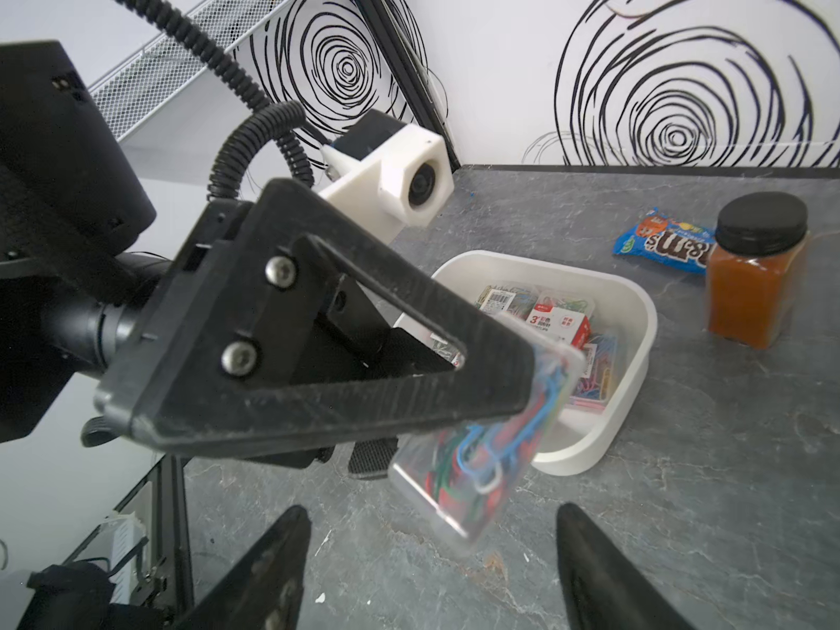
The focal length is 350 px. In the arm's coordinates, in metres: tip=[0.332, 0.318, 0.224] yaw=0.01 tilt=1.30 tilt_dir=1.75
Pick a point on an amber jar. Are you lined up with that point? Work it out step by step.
Amber jar: pixel (756, 278)
Spot straight below the gripper: (605, 622)
Gap right in the image ≈ 0.155 m
Gap up in the image ≈ 0.146 m
Image right, in the arm's axes = (cos(yaw), sin(yaw)) = (cos(0.01), sin(0.01)) = (1.000, 0.010)
Image up, in the arm's axes = (-sin(yaw), cos(yaw)) = (-0.010, 1.000)
Move = gap right × image right + gap up × image up = 0.155 × (1.000, 0.010) + 0.146 × (-0.010, 1.000) = (0.154, 0.148) m
Goal = tip + move = (0.332, 0.318) + (0.154, 0.148) = (0.486, 0.466) m
Length of the move = √(0.154² + 0.148²) = 0.214 m
Lined up (within 0.02 m)? 0.214 ≥ 0.02, so no
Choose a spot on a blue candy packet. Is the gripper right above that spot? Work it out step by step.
Blue candy packet: pixel (665, 245)
Spot straight below the gripper: (605, 622)
Gap right in the image ≈ 0.145 m
Gap up in the image ≈ 0.259 m
Image right, in the arm's axes = (cos(yaw), sin(yaw)) = (cos(0.01), sin(0.01)) = (1.000, 0.010)
Image up, in the arm's axes = (-sin(yaw), cos(yaw)) = (-0.010, 1.000)
Move = gap right × image right + gap up × image up = 0.145 × (1.000, 0.010) + 0.259 × (-0.010, 1.000) = (0.142, 0.260) m
Goal = tip + move = (0.332, 0.318) + (0.142, 0.260) = (0.474, 0.578) m
Length of the move = √(0.142² + 0.260²) = 0.296 m
Lined up (within 0.02 m)? 0.296 ≥ 0.02, so no
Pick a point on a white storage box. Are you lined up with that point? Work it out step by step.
White storage box: pixel (643, 327)
Spot straight below the gripper: (605, 622)
Gap right in the image ≈ 0.090 m
Gap up in the image ≈ 0.158 m
Image right, in the arm's axes = (cos(yaw), sin(yaw)) = (cos(0.01), sin(0.01)) = (1.000, 0.010)
Image up, in the arm's axes = (-sin(yaw), cos(yaw)) = (-0.010, 1.000)
Move = gap right × image right + gap up × image up = 0.090 × (1.000, 0.010) + 0.158 × (-0.010, 1.000) = (0.088, 0.159) m
Goal = tip + move = (0.332, 0.318) + (0.088, 0.159) = (0.420, 0.477) m
Length of the move = √(0.088² + 0.159²) = 0.182 m
Lined up (within 0.02 m)? 0.182 ≥ 0.02, so no
